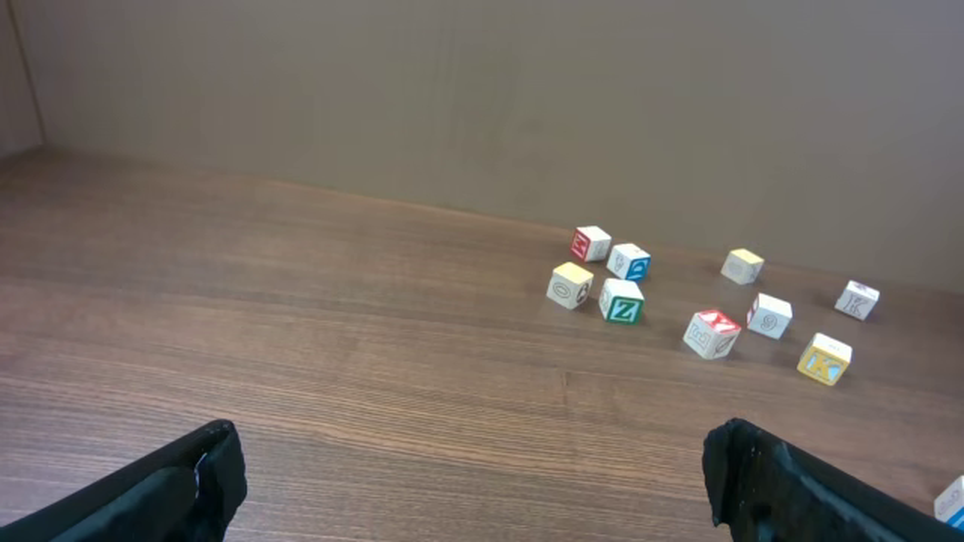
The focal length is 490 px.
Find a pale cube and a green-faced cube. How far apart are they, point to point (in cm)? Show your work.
Pale cube: pixel (744, 264), depth ≈ 56.5 cm
Green-faced cube: pixel (621, 298), depth ≈ 44.7 cm
Difference across the image ≈ 18.1 cm
Depth difference = 56.5 − 44.7 = 11.8 cm
Straight-line distance = √(difference across the image² + depth difference²) = √(18.1² + 11.8²) = 21.6 cm
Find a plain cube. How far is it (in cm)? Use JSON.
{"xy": [771, 313], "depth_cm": 47.1}
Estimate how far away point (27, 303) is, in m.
0.35
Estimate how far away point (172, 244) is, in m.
0.45
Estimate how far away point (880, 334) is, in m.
0.52
